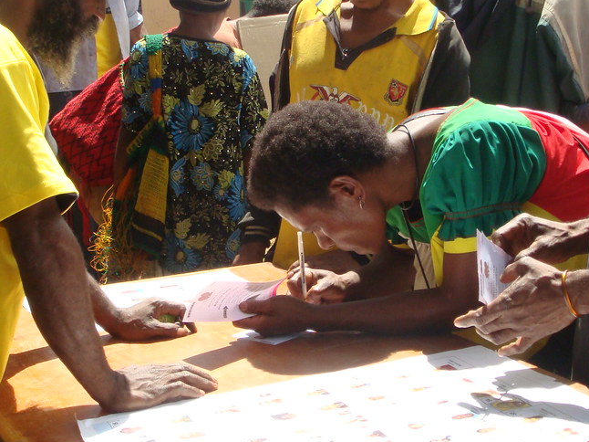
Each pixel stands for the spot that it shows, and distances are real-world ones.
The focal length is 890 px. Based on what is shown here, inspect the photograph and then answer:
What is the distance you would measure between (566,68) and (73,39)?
2.07 m

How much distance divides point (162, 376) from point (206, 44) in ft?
6.12

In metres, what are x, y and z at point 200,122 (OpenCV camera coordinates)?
(-0.36, -0.37, 3.38)

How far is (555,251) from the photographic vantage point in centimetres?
184

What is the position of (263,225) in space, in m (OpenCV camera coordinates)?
(-0.11, 0.01, 3.11)

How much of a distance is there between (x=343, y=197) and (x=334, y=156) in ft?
0.34

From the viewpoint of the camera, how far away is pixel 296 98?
2994mm

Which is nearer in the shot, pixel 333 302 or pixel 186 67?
pixel 333 302

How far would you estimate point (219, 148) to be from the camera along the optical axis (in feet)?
11.1

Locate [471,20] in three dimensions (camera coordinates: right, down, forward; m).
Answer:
(0.71, -0.80, 3.49)

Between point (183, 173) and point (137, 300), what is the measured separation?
36.5 inches

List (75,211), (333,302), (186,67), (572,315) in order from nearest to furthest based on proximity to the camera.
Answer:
(572,315), (333,302), (186,67), (75,211)

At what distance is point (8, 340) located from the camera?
5.72 feet

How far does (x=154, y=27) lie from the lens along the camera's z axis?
5.43m

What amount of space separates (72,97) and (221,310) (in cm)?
260

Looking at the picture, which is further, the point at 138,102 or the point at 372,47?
the point at 138,102

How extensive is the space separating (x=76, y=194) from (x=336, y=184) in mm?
710

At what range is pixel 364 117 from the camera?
87.2 inches

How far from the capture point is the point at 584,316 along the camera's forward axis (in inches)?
70.4

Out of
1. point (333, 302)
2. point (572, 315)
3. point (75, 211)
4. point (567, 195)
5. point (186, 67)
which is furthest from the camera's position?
point (75, 211)

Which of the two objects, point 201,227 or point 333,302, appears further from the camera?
point 201,227

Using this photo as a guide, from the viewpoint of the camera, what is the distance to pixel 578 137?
85.1 inches

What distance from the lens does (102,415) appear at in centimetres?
175
